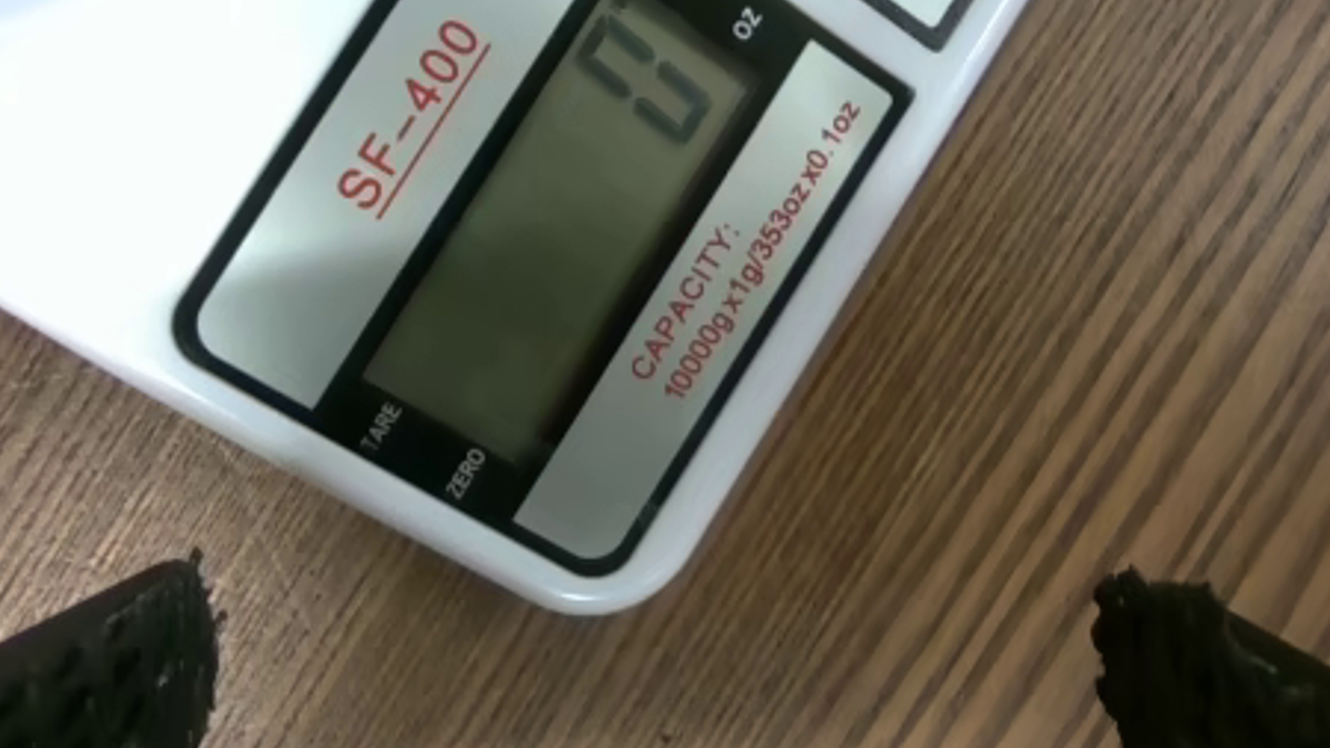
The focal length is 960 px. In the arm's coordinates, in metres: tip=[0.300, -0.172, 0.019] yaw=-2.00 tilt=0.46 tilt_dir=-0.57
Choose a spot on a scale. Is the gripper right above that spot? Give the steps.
Scale: at (427, 134)
Going straight down, the gripper lands at: (666, 575)
Offset right in the picture: about -0.026 m
Offset up in the picture: about 0.050 m
Picture right, in the arm's axes = (cos(yaw), sin(yaw)) = (cos(-2.00), sin(-2.00)) = (-0.416, -0.909)
Picture up, in the arm's axes = (-sin(yaw), cos(yaw)) = (0.909, -0.416)
Move = offset right * picture right + offset up * picture up = -0.026 * (-0.416, -0.909) + 0.050 * (0.909, -0.416) = (0.056, 0.003) m
Goal = tip + move = (0.300, -0.172) + (0.056, 0.003) = (0.356, -0.169) m
Distance to move = sqrt(0.056^2 + 0.003^2) = 0.056 m
Lined up (within 0.02 m)? 0.056 >= 0.02, so no
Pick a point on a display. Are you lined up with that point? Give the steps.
Display: at (545, 264)
Going straight down, the gripper lands at: (666, 575)
Offset right in the picture: about -0.014 m
Offset up in the picture: about 0.035 m
Picture right, in the arm's axes = (cos(yaw), sin(yaw)) = (cos(-2.00), sin(-2.00)) = (-0.416, -0.909)
Picture up, in the arm's axes = (-sin(yaw), cos(yaw)) = (0.909, -0.416)
Move = offset right * picture right + offset up * picture up = -0.014 * (-0.416, -0.909) + 0.035 * (0.909, -0.416) = (0.038, -0.002) m
Goal = tip + move = (0.300, -0.172) + (0.038, -0.002) = (0.338, -0.174) m
Distance to move = sqrt(0.038^2 + (-0.002)^2) = 0.038 m
Lined up (within 0.02 m)? 0.038 >= 0.02, so no
